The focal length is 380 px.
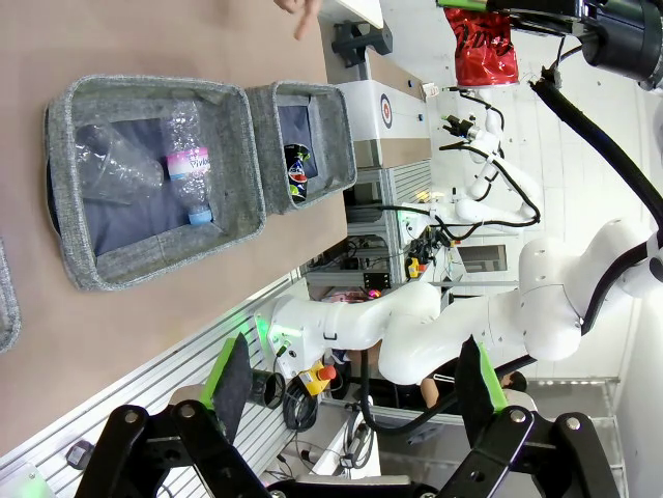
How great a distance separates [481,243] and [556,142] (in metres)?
1.13

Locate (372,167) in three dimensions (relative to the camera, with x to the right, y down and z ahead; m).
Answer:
(0.178, -0.429, 1.787)

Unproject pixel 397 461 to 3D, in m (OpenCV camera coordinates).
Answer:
(0.566, 1.883, 3.085)

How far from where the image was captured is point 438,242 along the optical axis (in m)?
2.46

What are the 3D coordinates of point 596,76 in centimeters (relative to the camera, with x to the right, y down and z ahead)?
(218.0, -150.4, 235.1)

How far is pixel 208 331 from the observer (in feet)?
2.42

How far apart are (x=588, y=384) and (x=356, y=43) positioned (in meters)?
4.00

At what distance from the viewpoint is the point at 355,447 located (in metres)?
1.05

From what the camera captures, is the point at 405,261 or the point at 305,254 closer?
the point at 305,254

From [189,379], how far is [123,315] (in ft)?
1.03

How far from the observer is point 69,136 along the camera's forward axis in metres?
0.28

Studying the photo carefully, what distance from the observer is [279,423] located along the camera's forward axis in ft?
3.11

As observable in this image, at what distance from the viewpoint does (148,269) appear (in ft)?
1.36

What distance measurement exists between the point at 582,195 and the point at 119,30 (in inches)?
132.77

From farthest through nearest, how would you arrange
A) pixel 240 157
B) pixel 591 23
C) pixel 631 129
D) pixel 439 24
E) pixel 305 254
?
pixel 439 24
pixel 631 129
pixel 305 254
pixel 240 157
pixel 591 23

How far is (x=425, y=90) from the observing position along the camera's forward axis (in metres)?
2.53

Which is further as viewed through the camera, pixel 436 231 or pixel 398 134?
pixel 436 231

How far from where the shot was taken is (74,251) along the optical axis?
0.32 m

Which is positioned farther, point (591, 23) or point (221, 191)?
point (221, 191)

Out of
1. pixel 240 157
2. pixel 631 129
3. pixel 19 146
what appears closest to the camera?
pixel 19 146

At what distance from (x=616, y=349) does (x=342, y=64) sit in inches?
148.73

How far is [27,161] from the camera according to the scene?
11.58 inches

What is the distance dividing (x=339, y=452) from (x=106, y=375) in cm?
82.1
